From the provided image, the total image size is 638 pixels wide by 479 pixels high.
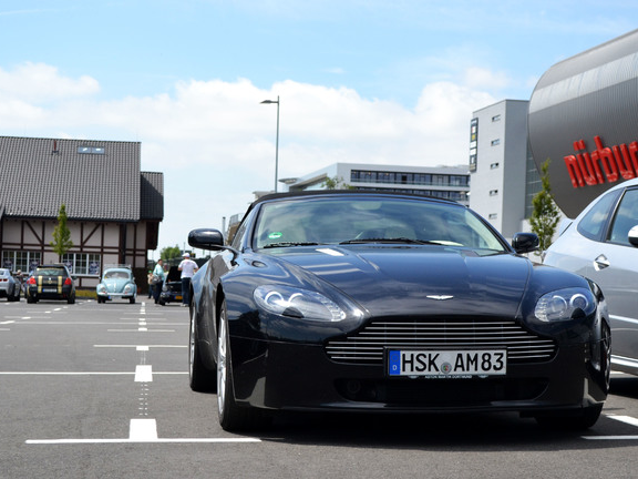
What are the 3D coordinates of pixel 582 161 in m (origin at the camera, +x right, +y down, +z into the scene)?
(12.26, -3.64, 49.52)

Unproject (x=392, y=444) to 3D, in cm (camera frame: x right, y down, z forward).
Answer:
(36, 101, 523)

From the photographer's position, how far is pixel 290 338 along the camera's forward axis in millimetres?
5077

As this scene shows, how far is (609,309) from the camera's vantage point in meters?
7.48

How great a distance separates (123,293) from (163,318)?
51.6ft

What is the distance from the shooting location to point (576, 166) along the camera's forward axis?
50054mm

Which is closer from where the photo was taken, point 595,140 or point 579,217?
point 579,217

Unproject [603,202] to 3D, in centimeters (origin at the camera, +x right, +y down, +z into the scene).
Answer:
(222, -29, 832)

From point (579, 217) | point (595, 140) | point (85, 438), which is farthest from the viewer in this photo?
point (595, 140)

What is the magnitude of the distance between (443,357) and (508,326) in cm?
37

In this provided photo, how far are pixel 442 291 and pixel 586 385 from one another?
889mm

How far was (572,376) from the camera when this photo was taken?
5.25 m

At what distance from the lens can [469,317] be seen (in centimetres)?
505

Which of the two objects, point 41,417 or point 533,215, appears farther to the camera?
point 533,215

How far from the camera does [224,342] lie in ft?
19.0

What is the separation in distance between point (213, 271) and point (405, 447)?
2.24 metres

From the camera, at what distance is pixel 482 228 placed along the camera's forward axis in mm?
6772

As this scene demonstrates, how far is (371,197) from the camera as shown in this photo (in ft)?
23.0

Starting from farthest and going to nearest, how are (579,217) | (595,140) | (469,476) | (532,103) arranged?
(532,103), (595,140), (579,217), (469,476)

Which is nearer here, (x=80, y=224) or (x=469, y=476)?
(x=469, y=476)

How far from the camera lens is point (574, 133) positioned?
50836 mm

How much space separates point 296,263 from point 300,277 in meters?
0.28

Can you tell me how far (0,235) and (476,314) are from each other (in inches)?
2429
